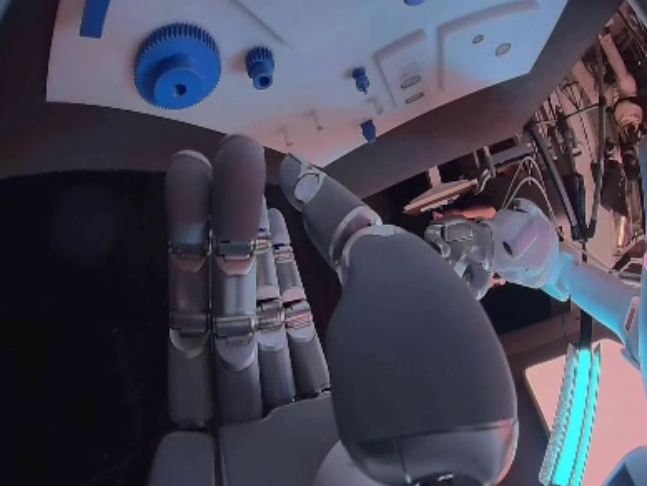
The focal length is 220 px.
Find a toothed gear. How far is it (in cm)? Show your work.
Location: (260, 65)
Endpoints: (260, 47), (260, 89)
Span in pixels = 89 - 47 = 42 px
Actual span ≈ 2.6 cm
Distance from the camera = focal length × actual span / span in pixels = 220 × 2.6 / 42 = 13.6 cm
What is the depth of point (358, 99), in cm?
23.5
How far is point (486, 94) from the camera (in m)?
0.274
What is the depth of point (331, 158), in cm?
37.7
